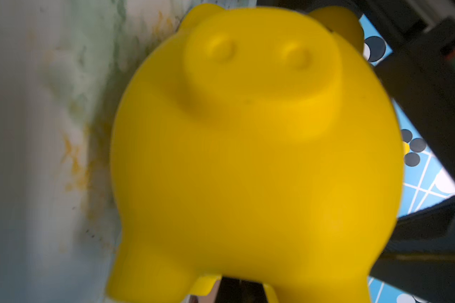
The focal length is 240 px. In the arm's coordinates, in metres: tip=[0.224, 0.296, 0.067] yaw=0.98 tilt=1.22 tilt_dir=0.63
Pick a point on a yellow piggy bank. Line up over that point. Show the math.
Yellow piggy bank: pixel (257, 147)
Going straight down, the gripper lands at: (117, 214)
Error right in the image ≈ 0.010 m
Error up in the image ≈ 0.059 m
Image right, in the arm's axes = (cos(yaw), sin(yaw)) = (cos(0.98), sin(0.98)) = (0.557, 0.830)
Image up, in the arm's axes = (-sin(yaw), cos(yaw)) = (-0.830, 0.557)
Move = error right × image right + error up × image up = 0.010 × (0.557, 0.830) + 0.059 × (-0.830, 0.557) = (-0.043, 0.041) m
New position = tip + move = (0.224, 0.296) + (-0.043, 0.041) = (0.181, 0.337) m
Distance to move = √((-0.043)² + 0.041²) = 0.059 m
Lined up before moving (within 0.02 m)? 0.059 ≥ 0.02, so no
